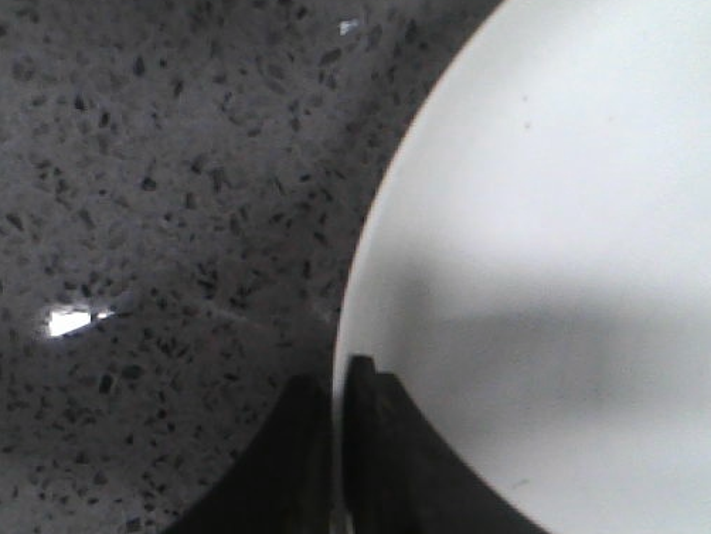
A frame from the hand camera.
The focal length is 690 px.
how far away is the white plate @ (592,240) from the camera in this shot Roughly 0.13 meters.
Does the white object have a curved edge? Yes, its edge is curved.
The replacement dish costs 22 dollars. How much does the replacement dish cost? The replacement dish costs 22 dollars.
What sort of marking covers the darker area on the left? Small dark flecks
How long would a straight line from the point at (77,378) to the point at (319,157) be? Looks like 0.06 meters.
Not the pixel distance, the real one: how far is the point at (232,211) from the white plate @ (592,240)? About 0.07 meters apart.
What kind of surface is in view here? It is a dark, glossy, speckled surface that looks like a stone countertop.
